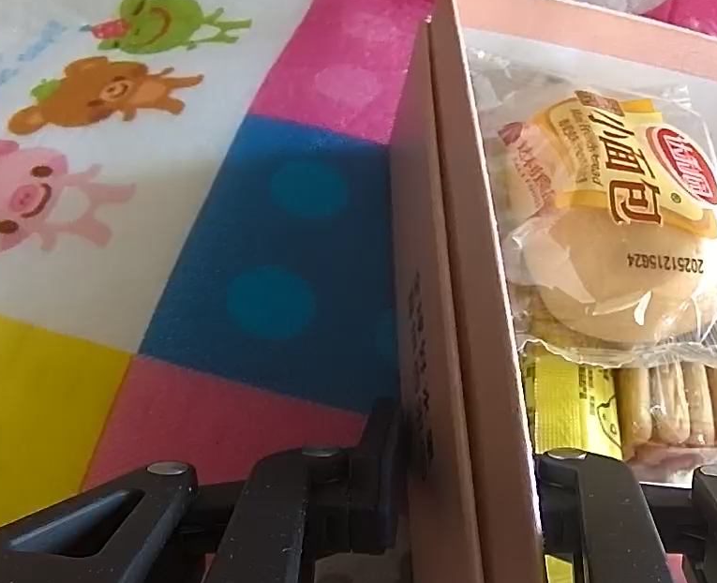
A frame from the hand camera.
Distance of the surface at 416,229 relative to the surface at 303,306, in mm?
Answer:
Straight line: 41 millimetres.
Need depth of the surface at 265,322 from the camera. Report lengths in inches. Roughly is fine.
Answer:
Roughly 7 inches.
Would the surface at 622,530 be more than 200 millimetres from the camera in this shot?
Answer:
No
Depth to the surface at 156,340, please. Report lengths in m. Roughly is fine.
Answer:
The depth is 0.17 metres.
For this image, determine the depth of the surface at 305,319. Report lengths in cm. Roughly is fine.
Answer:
I'd say 18 centimetres.
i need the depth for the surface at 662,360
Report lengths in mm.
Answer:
Somewhere near 151 millimetres.
